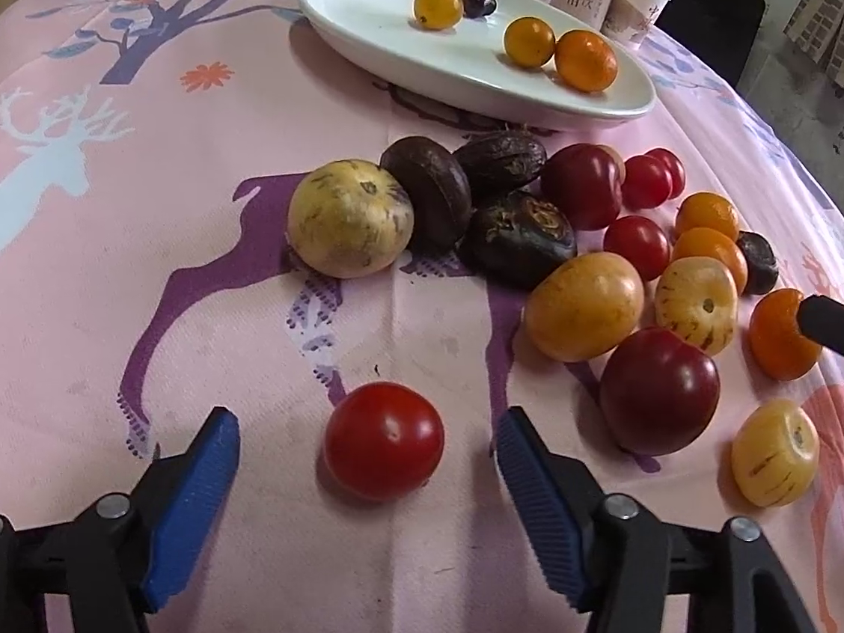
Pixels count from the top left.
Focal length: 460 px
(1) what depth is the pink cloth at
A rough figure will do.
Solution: 144 millimetres.
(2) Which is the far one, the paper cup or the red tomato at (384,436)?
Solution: The paper cup.
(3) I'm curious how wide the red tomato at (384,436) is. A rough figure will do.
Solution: 29 millimetres.
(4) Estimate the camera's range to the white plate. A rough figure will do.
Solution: 299 millimetres.
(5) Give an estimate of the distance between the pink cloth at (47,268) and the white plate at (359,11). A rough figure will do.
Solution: 283 millimetres.
